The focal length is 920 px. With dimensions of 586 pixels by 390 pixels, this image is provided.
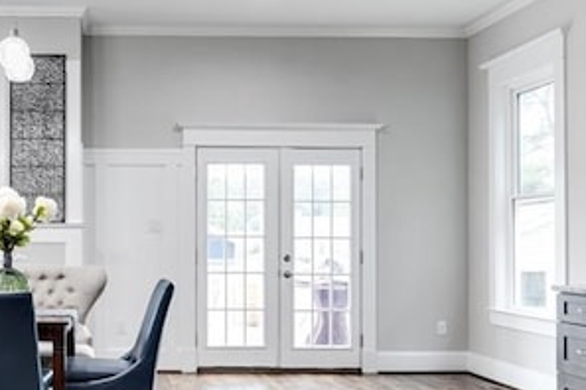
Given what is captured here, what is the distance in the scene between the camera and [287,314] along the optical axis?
25.5 ft

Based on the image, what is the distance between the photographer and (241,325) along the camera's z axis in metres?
7.73

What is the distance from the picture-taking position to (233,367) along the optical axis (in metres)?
7.68

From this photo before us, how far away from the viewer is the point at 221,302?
303 inches

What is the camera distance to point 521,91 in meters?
7.26

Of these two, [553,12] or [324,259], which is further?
[324,259]

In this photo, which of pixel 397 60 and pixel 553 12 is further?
pixel 397 60

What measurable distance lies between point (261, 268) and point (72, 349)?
3018 millimetres

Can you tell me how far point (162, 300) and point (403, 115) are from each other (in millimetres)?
3990

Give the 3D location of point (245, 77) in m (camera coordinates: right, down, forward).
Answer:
(-0.40, -0.99, 7.78)

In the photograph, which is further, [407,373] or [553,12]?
[407,373]

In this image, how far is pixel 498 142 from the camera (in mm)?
7496

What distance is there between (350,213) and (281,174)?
0.67 meters

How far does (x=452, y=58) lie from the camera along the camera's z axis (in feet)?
26.6

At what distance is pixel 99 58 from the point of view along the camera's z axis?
7555 millimetres

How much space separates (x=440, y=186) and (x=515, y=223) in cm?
88

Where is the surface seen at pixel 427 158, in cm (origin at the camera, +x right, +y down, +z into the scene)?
(111, -31, 802)

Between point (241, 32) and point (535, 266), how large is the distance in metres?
2.97

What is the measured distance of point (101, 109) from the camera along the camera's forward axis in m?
7.54

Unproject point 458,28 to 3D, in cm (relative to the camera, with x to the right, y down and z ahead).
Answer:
(137, -140, 804)

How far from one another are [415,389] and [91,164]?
10.2 ft
